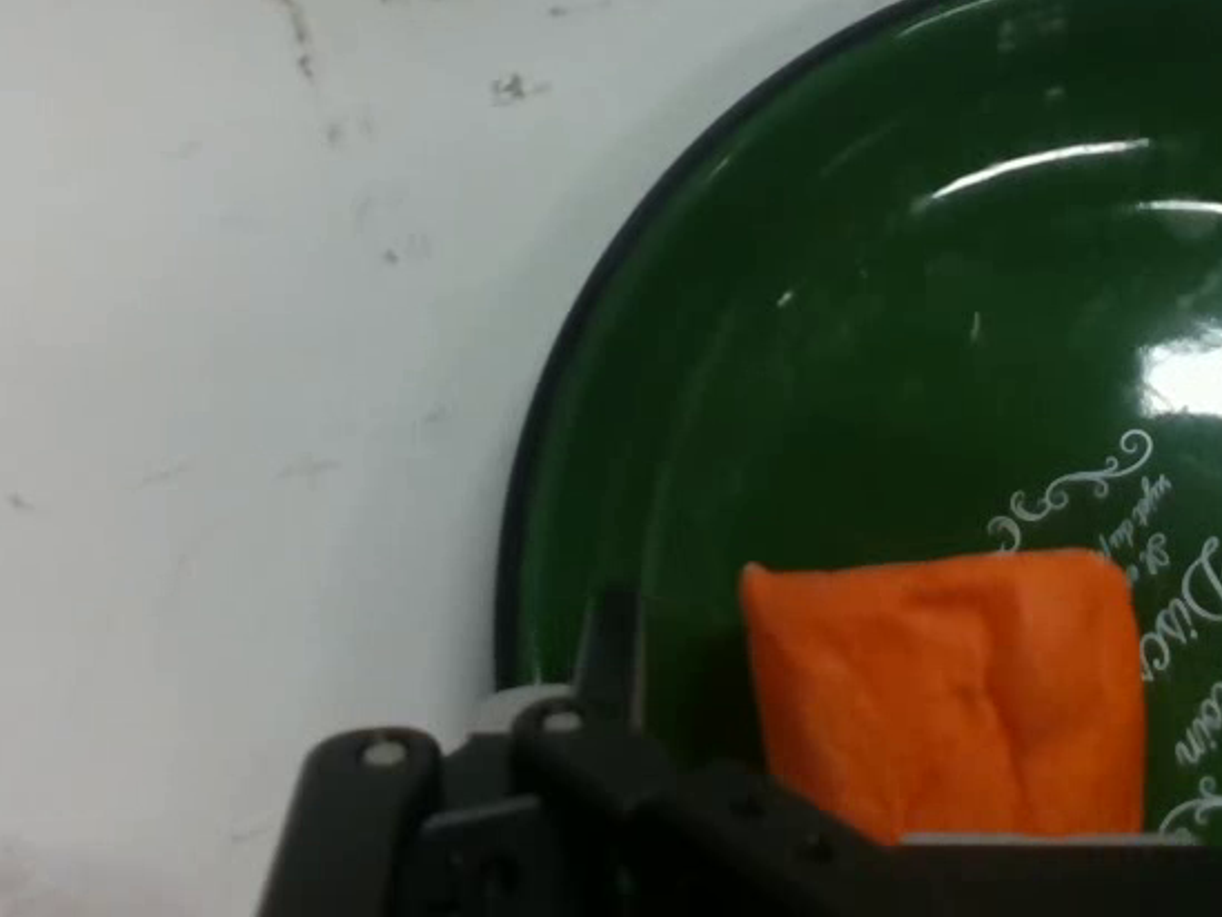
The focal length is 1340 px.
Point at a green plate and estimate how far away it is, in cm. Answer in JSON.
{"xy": [935, 317], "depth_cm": 24.9}
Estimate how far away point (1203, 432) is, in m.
0.241
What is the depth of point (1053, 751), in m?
0.185
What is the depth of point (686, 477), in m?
0.238
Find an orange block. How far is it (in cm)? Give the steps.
Position in the image: (958, 691)
Endpoints: (760, 706), (1142, 689)
Size in the image = sqrt((1142 - 760)^2 + (706 - 689)^2) = 382 px
True size ≈ 5.5 cm
Distance = focal length * true size / size in the image = 1340 * 5.5 / 382 = 19.3 cm
